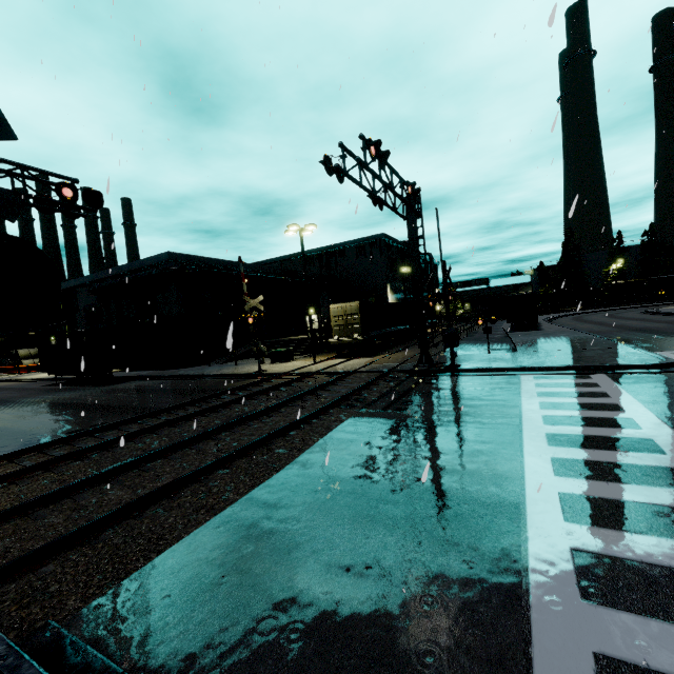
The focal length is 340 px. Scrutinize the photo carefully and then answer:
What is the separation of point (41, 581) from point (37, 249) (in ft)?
14.1

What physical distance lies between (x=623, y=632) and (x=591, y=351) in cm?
1741

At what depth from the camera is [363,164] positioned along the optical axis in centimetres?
1094

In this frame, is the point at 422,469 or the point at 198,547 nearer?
the point at 198,547

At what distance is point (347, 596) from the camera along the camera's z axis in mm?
3760

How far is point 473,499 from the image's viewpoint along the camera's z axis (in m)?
5.40

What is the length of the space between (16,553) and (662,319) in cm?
4627

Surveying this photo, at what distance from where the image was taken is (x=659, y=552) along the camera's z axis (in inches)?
155

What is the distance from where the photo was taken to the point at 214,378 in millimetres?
23062

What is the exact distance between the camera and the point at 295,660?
310 cm

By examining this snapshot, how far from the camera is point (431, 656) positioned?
3.01 m

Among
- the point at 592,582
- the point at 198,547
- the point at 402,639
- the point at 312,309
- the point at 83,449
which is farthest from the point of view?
the point at 312,309

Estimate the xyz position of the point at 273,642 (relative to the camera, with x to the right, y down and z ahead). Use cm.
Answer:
(-62, 299, 330)

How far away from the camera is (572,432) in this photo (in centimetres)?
770

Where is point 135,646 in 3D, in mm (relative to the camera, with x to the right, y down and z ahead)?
(-2045, 3135, 3418)

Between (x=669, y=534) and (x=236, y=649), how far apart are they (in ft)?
17.2

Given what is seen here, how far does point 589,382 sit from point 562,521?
9348 mm

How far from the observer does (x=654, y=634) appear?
118 inches

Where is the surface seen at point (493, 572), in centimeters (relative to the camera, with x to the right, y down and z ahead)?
(180, 272, 389)

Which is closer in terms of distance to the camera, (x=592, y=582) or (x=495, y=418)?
(x=592, y=582)

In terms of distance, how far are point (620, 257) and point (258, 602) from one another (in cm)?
9665

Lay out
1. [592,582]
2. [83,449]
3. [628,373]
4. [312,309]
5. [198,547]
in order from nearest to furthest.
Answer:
[592,582], [198,547], [83,449], [628,373], [312,309]

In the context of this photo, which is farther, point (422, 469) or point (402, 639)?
point (422, 469)
